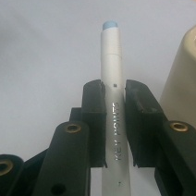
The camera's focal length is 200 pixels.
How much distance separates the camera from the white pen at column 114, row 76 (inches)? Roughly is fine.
4 in
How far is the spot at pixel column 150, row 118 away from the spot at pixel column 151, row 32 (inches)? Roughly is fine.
9 in
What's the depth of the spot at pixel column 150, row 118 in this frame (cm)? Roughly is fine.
8 cm
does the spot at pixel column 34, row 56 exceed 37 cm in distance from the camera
no
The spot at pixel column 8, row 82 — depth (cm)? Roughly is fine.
23 cm
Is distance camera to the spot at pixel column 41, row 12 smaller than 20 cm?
no
